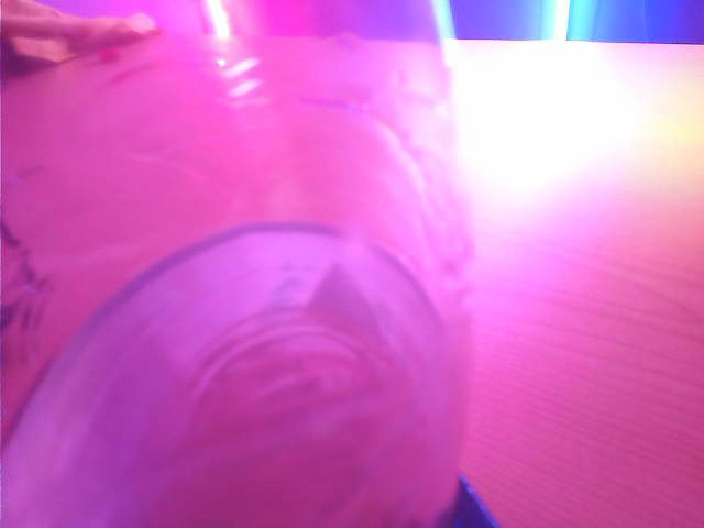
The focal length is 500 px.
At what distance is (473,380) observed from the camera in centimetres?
21.7

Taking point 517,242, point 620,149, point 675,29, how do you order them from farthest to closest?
point 675,29 → point 620,149 → point 517,242

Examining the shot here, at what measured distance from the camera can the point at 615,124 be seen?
15.45 inches

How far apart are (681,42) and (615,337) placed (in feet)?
5.340

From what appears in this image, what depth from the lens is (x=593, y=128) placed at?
1.288ft

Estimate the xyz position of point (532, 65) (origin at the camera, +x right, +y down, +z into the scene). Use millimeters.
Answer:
(182, -206, 524)

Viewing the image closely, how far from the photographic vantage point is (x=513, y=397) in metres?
0.208

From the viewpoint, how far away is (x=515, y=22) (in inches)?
67.41

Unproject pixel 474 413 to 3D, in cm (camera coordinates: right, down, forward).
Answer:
(4.7, 6.1, 20.5)

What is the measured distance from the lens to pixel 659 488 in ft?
0.560

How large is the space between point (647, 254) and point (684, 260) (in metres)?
0.017

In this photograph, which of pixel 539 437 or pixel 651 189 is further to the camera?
pixel 651 189

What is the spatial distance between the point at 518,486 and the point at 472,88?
412 mm

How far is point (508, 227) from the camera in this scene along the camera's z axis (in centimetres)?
30.4

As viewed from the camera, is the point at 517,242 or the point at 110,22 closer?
the point at 517,242

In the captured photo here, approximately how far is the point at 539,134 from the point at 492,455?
28.6 cm

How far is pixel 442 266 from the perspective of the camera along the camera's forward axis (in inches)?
11.32

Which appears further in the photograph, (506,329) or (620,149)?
(620,149)

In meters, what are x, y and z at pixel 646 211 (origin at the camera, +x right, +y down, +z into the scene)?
(0.170, -0.030, 0.297)

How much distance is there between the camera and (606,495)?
17.2cm

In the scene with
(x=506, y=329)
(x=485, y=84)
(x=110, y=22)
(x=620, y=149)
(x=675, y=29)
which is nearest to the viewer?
(x=506, y=329)

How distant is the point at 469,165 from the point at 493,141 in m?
0.043

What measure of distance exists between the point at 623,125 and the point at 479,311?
0.239 meters
